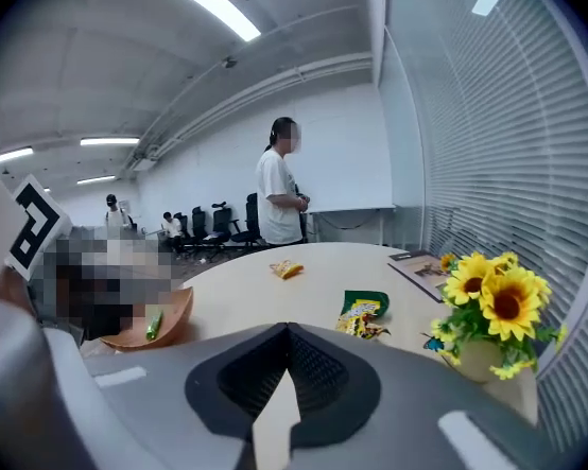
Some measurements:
Checking: how far is point column 394, row 111 from my camera right now in feet?
Answer: 4.2
Can you tell how far point column 387, row 278 is from the camera in feet?
Answer: 1.4
is point column 340, row 174 nearer to camera compared to point column 264, row 319
(Y/N)
Answer: N
What is the depth value of point column 247, row 223 in feet?
Answer: 9.4
